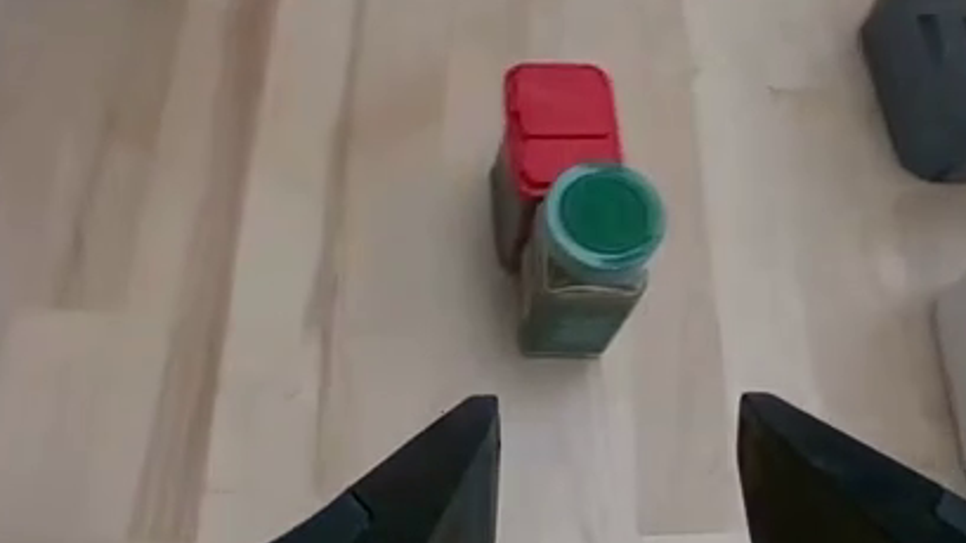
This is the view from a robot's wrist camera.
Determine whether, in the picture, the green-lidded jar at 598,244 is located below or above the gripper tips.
above

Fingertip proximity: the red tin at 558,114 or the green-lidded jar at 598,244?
green-lidded jar

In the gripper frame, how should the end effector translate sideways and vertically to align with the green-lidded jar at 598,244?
right by 9 mm, down by 23 mm

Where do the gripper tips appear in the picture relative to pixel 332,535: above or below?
above

